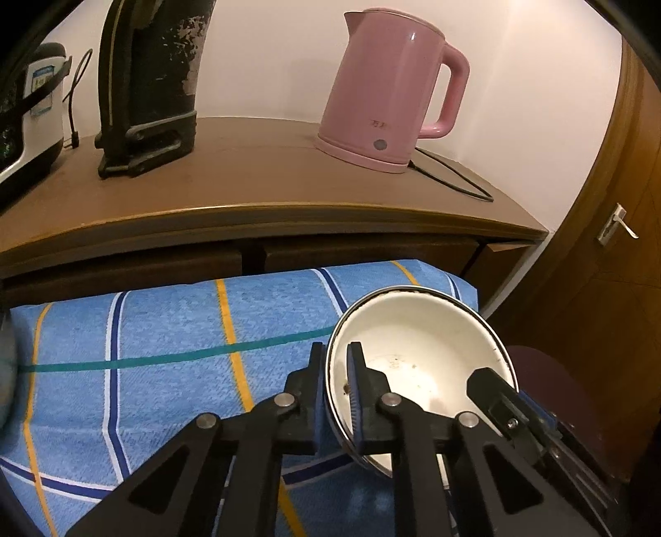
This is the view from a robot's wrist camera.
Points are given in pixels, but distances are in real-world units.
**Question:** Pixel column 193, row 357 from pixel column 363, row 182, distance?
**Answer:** Best guess: 228 mm.

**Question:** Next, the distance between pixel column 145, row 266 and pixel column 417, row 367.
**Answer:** My estimate is 209 mm.

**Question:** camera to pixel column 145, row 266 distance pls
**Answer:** It's 157 mm away.

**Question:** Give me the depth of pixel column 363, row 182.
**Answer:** I'd estimate 255 mm.

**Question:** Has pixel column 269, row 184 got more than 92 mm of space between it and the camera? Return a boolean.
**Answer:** True

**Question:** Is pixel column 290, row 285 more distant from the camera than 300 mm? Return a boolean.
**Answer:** False

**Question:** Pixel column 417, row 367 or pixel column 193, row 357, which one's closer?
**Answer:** Pixel column 193, row 357 is closer to the camera.

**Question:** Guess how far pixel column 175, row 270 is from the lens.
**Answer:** 171 mm from the camera.

